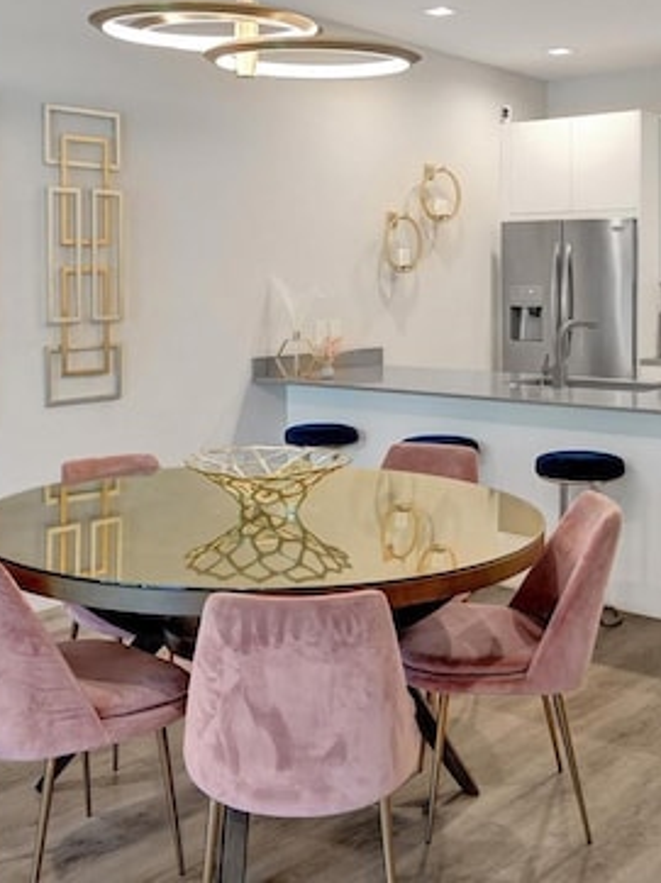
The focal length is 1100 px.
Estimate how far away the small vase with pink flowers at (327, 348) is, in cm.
551.2
